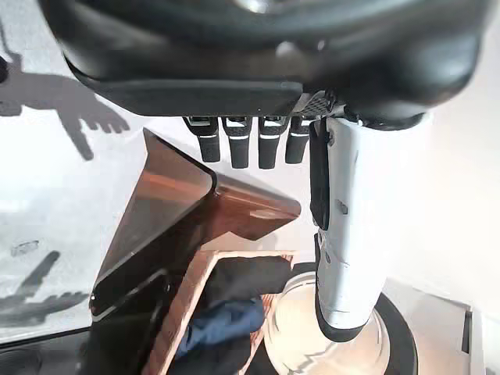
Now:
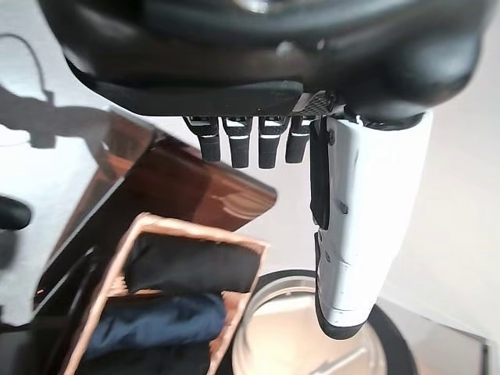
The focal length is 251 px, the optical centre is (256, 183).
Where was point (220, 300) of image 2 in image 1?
[260, 300]
